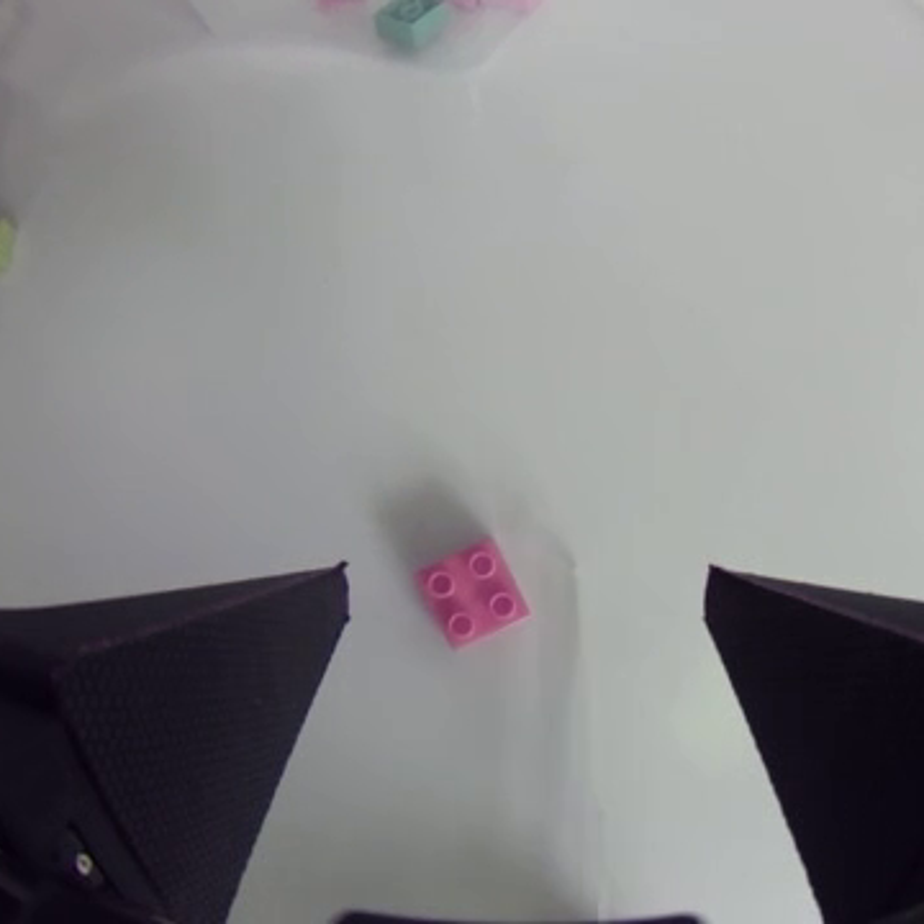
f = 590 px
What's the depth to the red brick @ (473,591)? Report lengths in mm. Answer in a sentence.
Relative to the camera, the red brick @ (473,591) sits at a depth of 206 millimeters.
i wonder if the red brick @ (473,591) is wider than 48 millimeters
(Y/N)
N.
